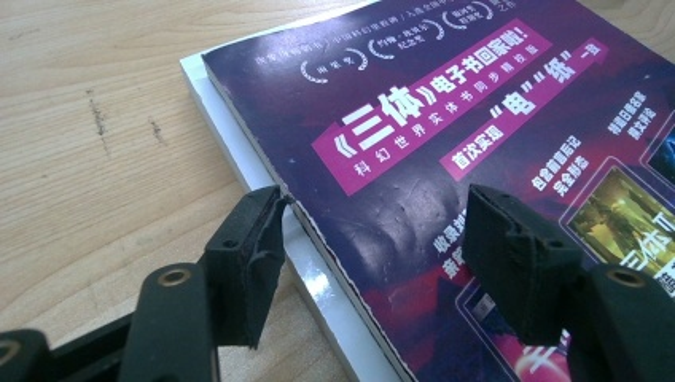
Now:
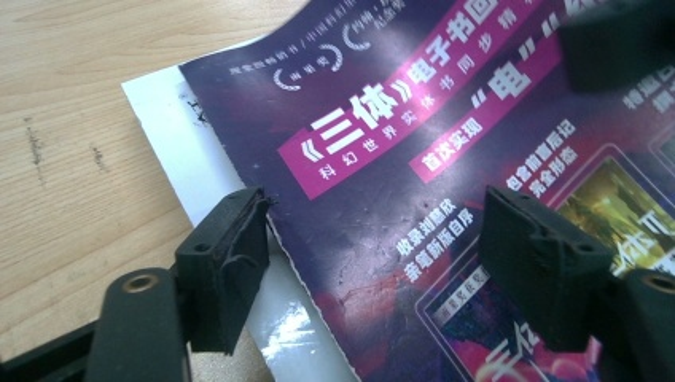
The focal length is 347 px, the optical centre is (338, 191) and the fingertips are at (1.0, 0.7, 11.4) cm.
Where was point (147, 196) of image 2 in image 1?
[204, 170]
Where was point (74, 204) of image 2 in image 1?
[137, 174]
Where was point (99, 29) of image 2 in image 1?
[149, 4]
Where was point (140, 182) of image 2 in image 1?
[197, 156]
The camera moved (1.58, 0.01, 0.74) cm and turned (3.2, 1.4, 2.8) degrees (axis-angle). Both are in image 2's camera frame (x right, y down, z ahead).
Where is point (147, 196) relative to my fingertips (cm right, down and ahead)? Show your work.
Match in image 1: (204, 170)
Lens distortion: small
Corrected for the turn = (204, 170) rotated by (-3.2, -1.4, -2.8) degrees = (194, 196)
Shift in x = 194 - 147 = 47 px
Pixels from centre = 194 - 338 = -144 px
Depth = (focal length * move right - pixels from centre * move ahead) / shift = (347 * 1.58 - (-144) * 0.74) / 47 = (548.26 - (-106.56)) / 47 = 654.82 / 47 = 13.9 cm
Right of the camera = (x - centre x) * depth / focal length = (147 - 338) * 13.9 / 347 = -7.7 cm
Down from the camera = (y - centre y) * depth / focal length = (196 - 191) * 13.9 / 347 = 0.2 cm
From the fingertips = (right, down, depth) - fingertips = (-7.7, 0.2, 13.9) - (1.0, 0.7, 11.4) = (-8.7, -0.5, 2.5) cm
Would the fingertips close on that exact spot? no
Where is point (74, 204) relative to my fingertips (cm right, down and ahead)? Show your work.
Match in image 1: (137, 174)
Lens distortion: small
Corrected for the turn = (137, 174) rotated by (-3.2, -1.4, -2.8) degrees = (125, 203)
Shift in x = 125 - 74 = 51 px
Pixels from centre = 125 - 338 = -213 px
Depth = (focal length * move right - pixels from centre * move ahead) / shift = (347 * 1.58 - (-213) * 0.74) / 51 = (548.26 - (-157.62)) / 51 = 705.88 / 51 = 13.8 cm
Right of the camera = (x - centre x) * depth / focal length = (74 - 338) * 13.8 / 347 = -10.5 cm
Down from the camera = (y - centre y) * depth / focal length = (204 - 191) * 13.8 / 347 = 0.5 cm
From the fingertips = (right, down, depth) - fingertips = (-10.5, 0.5, 13.8) - (1.0, 0.7, 11.4) = (-11.5, -0.2, 2.4) cm
Would the fingertips close on that exact spot? no
